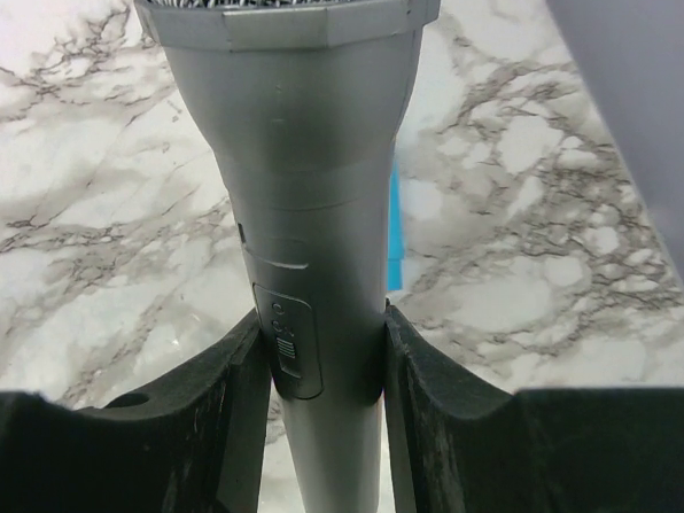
camera to pixel (x=26, y=315) distance pls
=> about 0.286 m
Is pixel (x=458, y=116) nearer to the camera than pixel (x=137, y=292), or the other way round?
=> pixel (x=137, y=292)
Of pixel (x=504, y=272) and pixel (x=148, y=399), which lies nearer to the camera?
=> pixel (x=148, y=399)
Give me the depth of pixel (x=125, y=23).
=> about 0.318 m
What distance separates pixel (x=2, y=169) from the camera?
=> about 0.295 m
